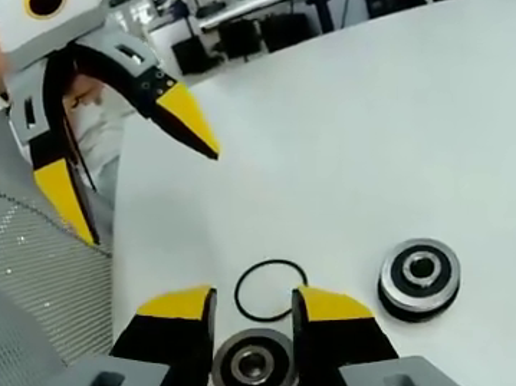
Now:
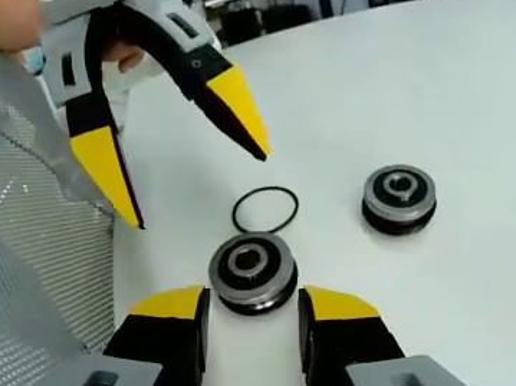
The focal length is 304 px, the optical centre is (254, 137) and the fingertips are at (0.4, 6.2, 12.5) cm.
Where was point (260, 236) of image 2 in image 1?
[265, 332]
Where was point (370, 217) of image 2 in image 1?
[386, 303]
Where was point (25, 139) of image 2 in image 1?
[14, 191]
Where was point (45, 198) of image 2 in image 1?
[42, 248]
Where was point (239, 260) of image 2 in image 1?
[243, 364]
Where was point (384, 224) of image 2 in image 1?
[402, 313]
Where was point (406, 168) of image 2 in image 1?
[427, 243]
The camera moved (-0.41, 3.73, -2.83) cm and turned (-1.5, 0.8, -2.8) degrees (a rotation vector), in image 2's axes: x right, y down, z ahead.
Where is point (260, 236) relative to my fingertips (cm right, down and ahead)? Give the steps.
Match in image 1: (265, 332)
Lens distortion: too large to triangulate
Depth by eye ≈ 15.1 cm
Right of the camera ≈ 0.3 cm
Down from the camera ≈ 5.1 cm
From the fingertips = (right, down, depth) − fingertips = (0.3, 5.1, 15.1) − (0.4, 6.2, 12.5) = (-0.1, -1.1, 2.6) cm
Between the fingers? no
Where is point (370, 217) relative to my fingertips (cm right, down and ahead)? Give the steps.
Match in image 1: (386, 303)
Lens distortion: too large to triangulate
Depth by eye ≈ 15.2 cm
Right of the camera ≈ 6.3 cm
Down from the camera ≈ 4.3 cm
From the fingertips = (right, down, depth) − fingertips = (6.3, 4.3, 15.2) − (0.4, 6.2, 12.5) = (5.9, -1.9, 2.7) cm
Between the fingers? no
